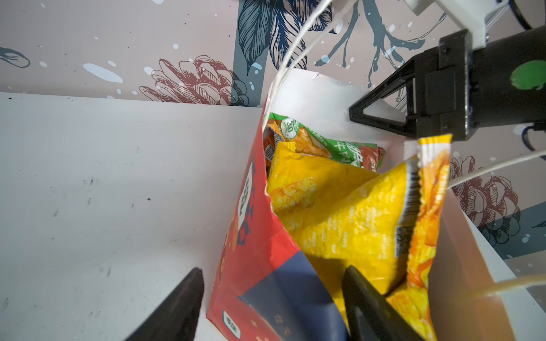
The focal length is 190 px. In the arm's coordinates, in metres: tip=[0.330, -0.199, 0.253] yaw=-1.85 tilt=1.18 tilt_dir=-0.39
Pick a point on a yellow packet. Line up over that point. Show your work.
Yellow packet: at (345, 211)
Where the gripper would land: (226, 317)
Gap right in the picture ≈ 0.039 m
Gap up in the picture ≈ 0.029 m
Picture right, in the arm's axes = (cos(yaw), sin(yaw)) = (cos(-1.85), sin(-1.85)) = (-0.276, -0.961)
Picture up, in the arm's axes = (-sin(yaw), cos(yaw)) = (0.961, -0.276)
Move = gap right × picture right + gap up × picture up = 0.039 × (-0.276, -0.961) + 0.029 × (0.961, -0.276) = (0.017, -0.045) m
Target = tip + move = (0.330, -0.199) + (0.017, -0.045) = (0.347, -0.244) m
Length of the move = √(0.017² + (-0.045)²) = 0.048 m
Already lined up (within 0.02 m)? 0.048 ≥ 0.02, so no
